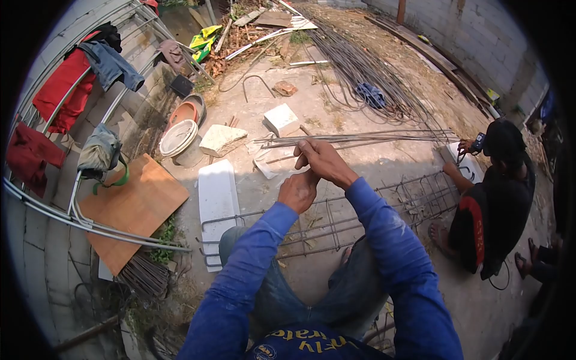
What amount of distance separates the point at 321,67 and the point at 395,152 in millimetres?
1062

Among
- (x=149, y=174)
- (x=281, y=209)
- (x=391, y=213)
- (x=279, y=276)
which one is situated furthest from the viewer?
(x=149, y=174)

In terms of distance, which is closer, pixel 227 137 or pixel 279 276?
pixel 279 276

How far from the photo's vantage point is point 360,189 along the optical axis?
322mm

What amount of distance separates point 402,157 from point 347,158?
1.216 ft

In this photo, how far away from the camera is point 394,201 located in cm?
84.3

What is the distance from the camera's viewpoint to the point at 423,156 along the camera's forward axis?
36.75 inches

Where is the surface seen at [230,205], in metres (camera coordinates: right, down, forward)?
(-0.272, 0.073, 0.872)

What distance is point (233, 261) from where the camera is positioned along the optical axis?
0.351m

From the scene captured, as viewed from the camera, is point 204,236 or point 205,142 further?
point 205,142

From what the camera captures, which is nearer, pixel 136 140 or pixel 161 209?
pixel 161 209

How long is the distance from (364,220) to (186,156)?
1.052 m

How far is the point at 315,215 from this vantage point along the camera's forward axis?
0.907 meters

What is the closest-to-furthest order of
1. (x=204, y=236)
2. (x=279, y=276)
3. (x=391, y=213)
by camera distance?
(x=391, y=213) < (x=279, y=276) < (x=204, y=236)

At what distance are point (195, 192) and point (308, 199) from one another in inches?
33.65

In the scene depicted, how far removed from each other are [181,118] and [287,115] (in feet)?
3.133

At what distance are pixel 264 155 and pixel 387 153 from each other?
0.748 m

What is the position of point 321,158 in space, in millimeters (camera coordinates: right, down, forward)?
(69, -62, 357)

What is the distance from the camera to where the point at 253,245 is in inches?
14.42

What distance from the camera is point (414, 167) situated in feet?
3.031

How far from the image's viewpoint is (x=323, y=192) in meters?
0.936

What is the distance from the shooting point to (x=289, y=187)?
0.427m

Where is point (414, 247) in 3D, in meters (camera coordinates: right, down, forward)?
(0.229, 0.102, 0.259)
